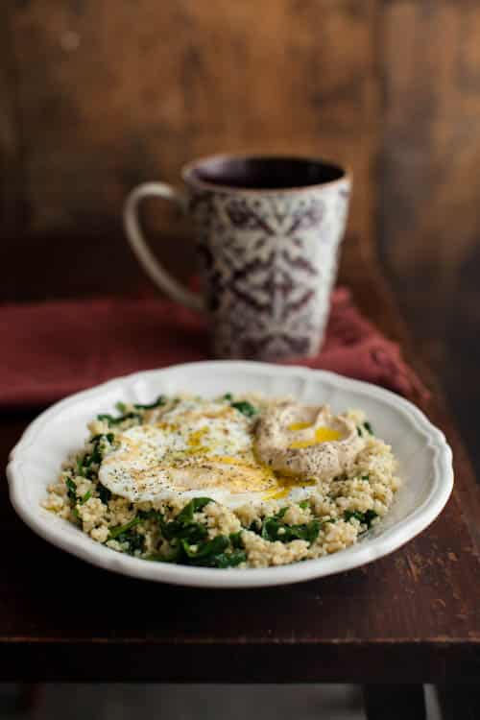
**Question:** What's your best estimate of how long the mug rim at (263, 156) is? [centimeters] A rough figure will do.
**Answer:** 10

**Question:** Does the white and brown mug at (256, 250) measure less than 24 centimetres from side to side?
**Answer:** yes

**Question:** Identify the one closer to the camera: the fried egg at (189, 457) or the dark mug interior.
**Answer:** fried egg

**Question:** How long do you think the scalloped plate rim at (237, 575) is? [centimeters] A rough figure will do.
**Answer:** 19

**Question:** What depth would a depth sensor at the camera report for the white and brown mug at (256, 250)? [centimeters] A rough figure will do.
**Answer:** 80

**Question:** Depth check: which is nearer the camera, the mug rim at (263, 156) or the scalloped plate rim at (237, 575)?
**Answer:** scalloped plate rim

